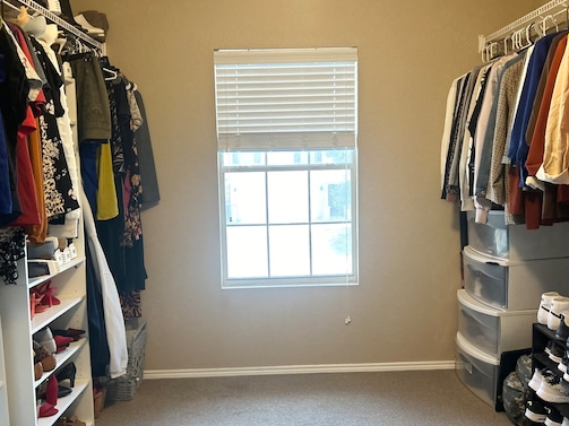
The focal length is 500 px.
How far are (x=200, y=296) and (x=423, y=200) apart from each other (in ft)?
4.75

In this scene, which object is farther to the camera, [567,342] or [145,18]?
[145,18]

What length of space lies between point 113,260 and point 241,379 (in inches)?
40.7

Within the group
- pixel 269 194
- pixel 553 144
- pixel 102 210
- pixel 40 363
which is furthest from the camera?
pixel 269 194

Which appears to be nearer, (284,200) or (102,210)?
(102,210)

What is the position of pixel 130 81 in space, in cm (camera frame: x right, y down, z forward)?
(-85, -73, 280)

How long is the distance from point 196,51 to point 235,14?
31cm

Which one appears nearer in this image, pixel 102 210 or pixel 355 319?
pixel 102 210

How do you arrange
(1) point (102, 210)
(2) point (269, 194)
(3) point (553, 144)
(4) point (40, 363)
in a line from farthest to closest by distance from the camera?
1. (2) point (269, 194)
2. (1) point (102, 210)
3. (4) point (40, 363)
4. (3) point (553, 144)

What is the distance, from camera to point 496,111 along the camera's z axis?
213 centimetres

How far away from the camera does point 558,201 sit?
1.88m

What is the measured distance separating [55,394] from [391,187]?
6.65 ft

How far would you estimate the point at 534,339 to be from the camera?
2254mm

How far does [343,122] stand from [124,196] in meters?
1.28

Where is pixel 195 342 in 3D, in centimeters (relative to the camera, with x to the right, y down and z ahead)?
(-54, 79, 306)

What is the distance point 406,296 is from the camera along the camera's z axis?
10.0 ft

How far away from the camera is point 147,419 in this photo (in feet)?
8.41

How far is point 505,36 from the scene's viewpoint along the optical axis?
8.92ft

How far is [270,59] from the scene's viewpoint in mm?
2856

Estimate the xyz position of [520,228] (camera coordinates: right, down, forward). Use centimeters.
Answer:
(116, 8, 247)

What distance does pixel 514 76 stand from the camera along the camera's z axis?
6.87 ft

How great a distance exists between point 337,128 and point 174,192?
102 cm

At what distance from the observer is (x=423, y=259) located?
3.03 meters
